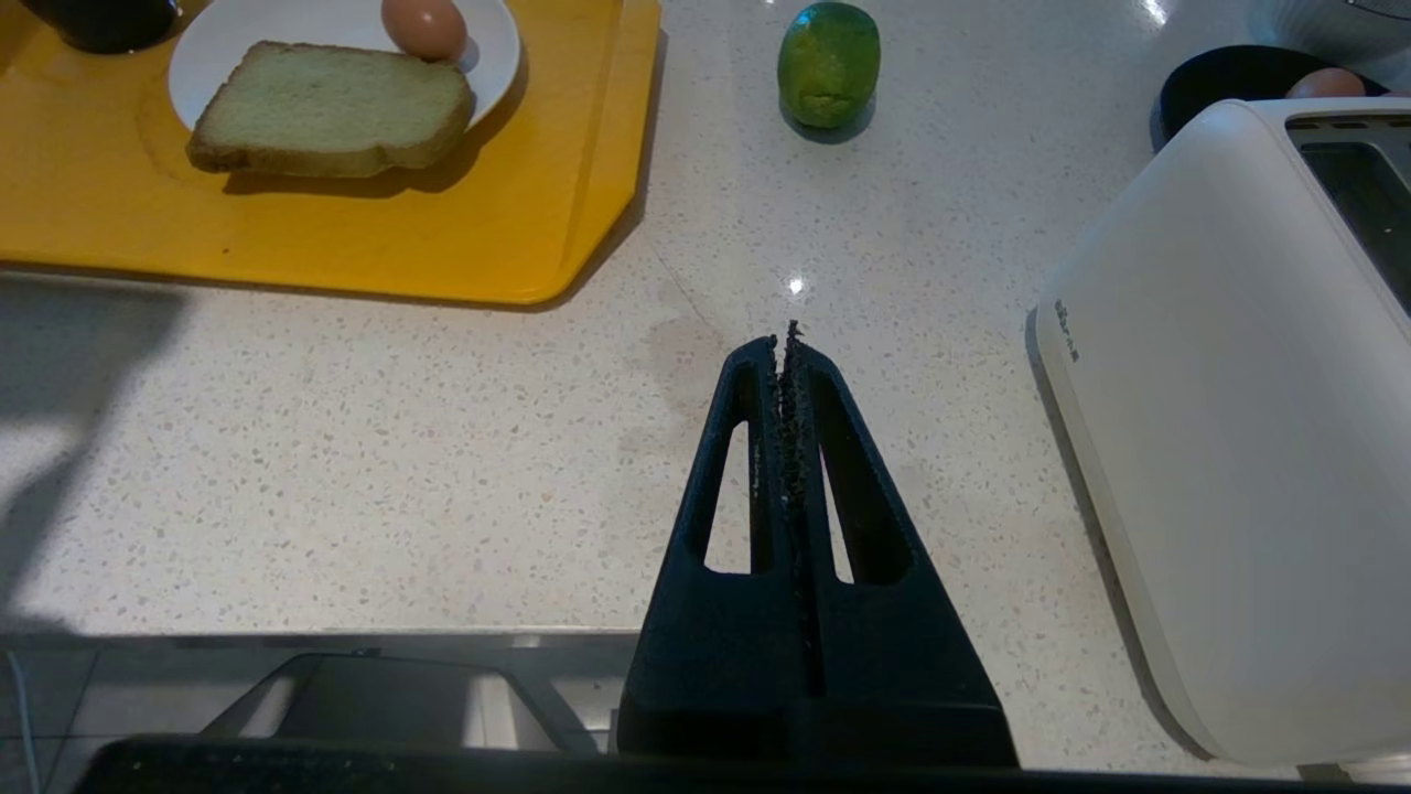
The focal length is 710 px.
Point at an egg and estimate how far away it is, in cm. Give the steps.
Location: (438, 36)
Opposite edges: (386, 30), (465, 30)
Apparent span = 465 - 386 = 79 px
Physical span ≈ 4.8 cm
Distance from the camera = focal length × physical span / apparent span = 710 × 4.8 / 79 = 43.1 cm
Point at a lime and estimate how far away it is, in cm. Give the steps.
Location: (830, 51)
Opposite edges: (780, 57), (878, 71)
Apparent span = √((878 - 780)² + (71 - 57)²) = 99 px
Physical span ≈ 5.9 cm
Distance from the camera = focal length × physical span / apparent span = 710 × 5.9 / 99 = 42.3 cm
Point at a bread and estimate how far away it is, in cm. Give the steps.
Location: (321, 111)
Opposite edges: (208, 104), (468, 116)
Apparent span = √((468 - 208)² + (116 - 104)²) = 260 px
Physical span ≈ 14.0 cm
Distance from the camera = focal length × physical span / apparent span = 710 × 14.0 / 260 = 38.2 cm
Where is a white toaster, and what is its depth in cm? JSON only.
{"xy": [1221, 326], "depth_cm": 25.2}
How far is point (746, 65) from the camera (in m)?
0.48
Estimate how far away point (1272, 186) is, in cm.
23.4
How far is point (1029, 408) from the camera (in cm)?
37.4
